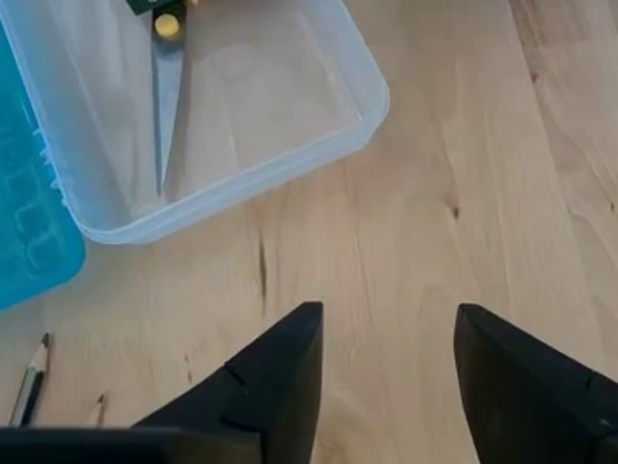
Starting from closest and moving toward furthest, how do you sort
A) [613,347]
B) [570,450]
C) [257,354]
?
[570,450] → [257,354] → [613,347]

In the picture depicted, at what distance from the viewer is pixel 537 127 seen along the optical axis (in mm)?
235

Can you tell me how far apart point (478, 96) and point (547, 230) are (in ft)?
0.226

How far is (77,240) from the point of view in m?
0.236

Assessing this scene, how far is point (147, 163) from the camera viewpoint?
24.6cm

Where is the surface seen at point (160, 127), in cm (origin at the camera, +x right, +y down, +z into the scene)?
(-6.8, -4.8, 24.9)

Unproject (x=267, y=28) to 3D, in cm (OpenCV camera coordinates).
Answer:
(-1.9, -9.8, 25.5)

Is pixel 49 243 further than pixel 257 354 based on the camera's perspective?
Yes

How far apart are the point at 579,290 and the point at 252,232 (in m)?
0.144

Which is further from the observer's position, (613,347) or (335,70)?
(335,70)

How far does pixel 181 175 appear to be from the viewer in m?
0.243

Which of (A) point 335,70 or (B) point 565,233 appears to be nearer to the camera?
(B) point 565,233

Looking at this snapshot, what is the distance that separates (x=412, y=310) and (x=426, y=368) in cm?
2.5

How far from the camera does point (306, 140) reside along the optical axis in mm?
242

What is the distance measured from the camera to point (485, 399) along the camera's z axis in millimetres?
85

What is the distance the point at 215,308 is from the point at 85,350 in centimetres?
5.8

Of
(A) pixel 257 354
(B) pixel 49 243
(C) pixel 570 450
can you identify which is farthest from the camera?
(B) pixel 49 243

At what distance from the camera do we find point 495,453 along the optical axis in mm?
82

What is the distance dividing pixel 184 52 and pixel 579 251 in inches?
8.01

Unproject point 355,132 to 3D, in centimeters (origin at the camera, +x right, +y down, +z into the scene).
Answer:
(2.0, -4.3, 22.7)

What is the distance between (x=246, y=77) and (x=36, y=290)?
13.2cm

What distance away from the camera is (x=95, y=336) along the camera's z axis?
23.1 centimetres

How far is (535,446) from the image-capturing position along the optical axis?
68 millimetres
